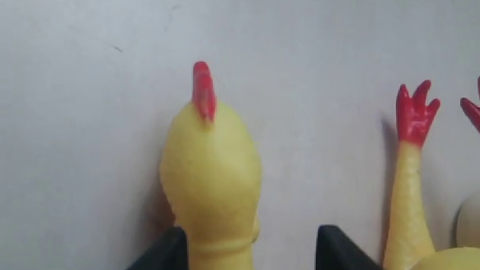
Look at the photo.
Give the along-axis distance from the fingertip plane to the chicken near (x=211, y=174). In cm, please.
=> The chicken near (x=211, y=174) is 1.8 cm ahead.
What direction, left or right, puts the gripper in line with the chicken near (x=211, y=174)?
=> Looks like left.
